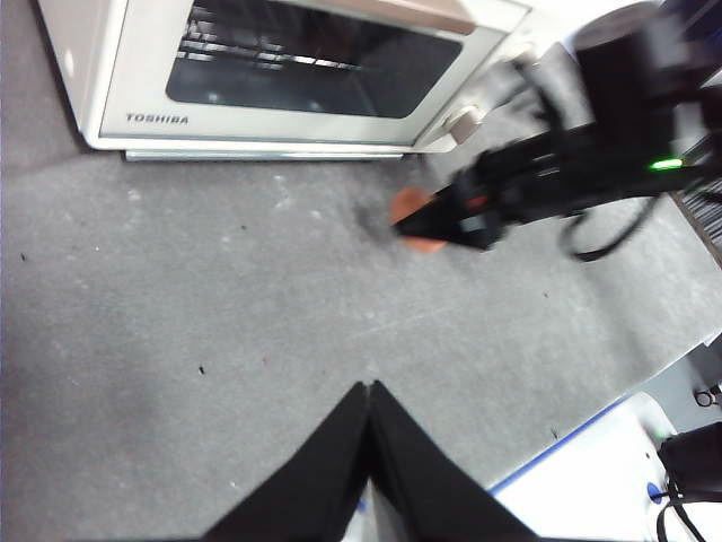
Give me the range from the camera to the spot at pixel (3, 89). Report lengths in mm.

about 358 millimetres

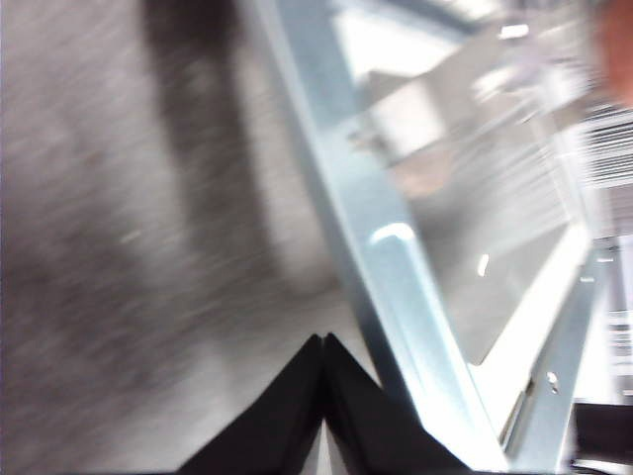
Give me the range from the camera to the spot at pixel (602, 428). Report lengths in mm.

about 488 millimetres

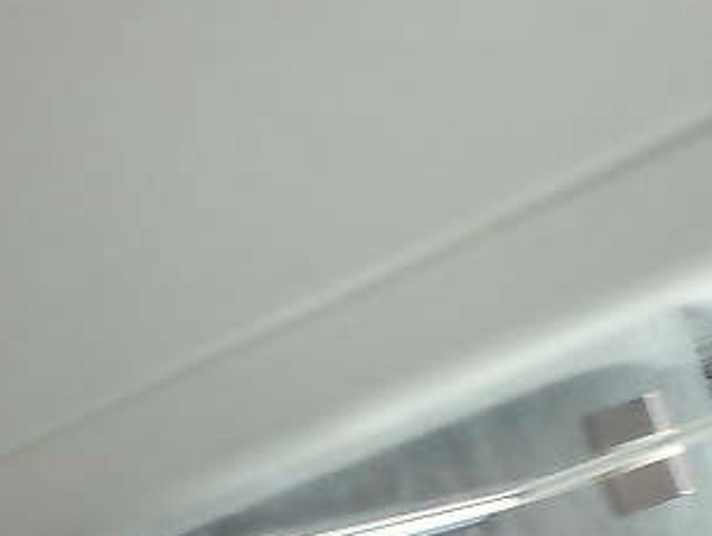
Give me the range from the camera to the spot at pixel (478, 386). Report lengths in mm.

about 106 millimetres

